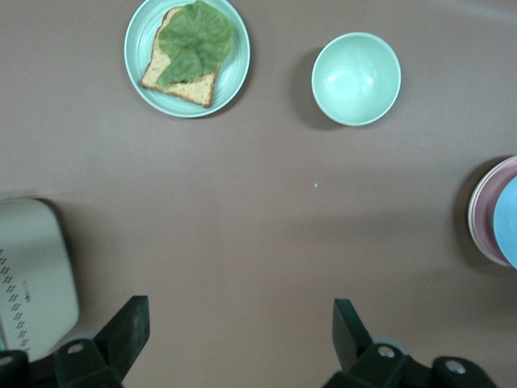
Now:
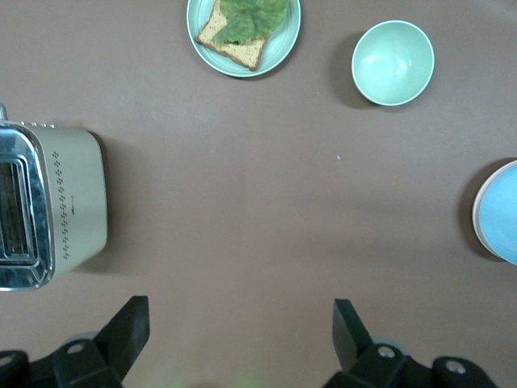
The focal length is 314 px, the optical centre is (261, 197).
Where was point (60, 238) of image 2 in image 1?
[14, 334]
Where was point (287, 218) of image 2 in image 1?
[272, 258]
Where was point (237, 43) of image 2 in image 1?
[185, 81]
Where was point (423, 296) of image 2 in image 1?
[431, 318]
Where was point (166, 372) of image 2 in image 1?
out of view
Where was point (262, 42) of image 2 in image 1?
[212, 76]
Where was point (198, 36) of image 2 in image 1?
[141, 80]
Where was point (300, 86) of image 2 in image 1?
[262, 115]
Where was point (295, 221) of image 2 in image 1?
[280, 260]
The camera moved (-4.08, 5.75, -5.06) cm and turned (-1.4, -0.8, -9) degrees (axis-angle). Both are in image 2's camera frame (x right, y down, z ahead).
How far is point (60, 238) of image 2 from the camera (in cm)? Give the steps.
In image 1: (14, 334)
Lens distortion: small
With the camera's turn undone = (14, 334) rotated by (1.4, 0.8, 9) degrees = (6, 285)
Parallax in x = 6 − 60 = -54 px
Pixels from centre = 6 − 261 = -255 px
Depth = (focal length × move right − pixels from centre × move ahead) / parallax = (314 × (-4.08) − (-255) × (-5.06)) / (-54) = (-1281.12 − 1290.3) / (-54) = -2571.42 / (-54) = 47.6 cm
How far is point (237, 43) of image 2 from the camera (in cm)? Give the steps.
In image 1: (185, 81)
Lens distortion: small
With the camera's turn undone = (185, 81) rotated by (1.4, 0.8, 9) degrees = (209, 62)
Parallax in x = 209 − 237 = -28 px
Pixels from centre = 209 − 261 = -52 px
Depth = (focal length × move right − pixels from centre × move ahead) / parallax = (314 × (-4.08) − (-52) × (-5.06)) / (-28) = (-1281.12 − 263.12) / (-28) = -1544.24 / (-28) = 55.2 cm
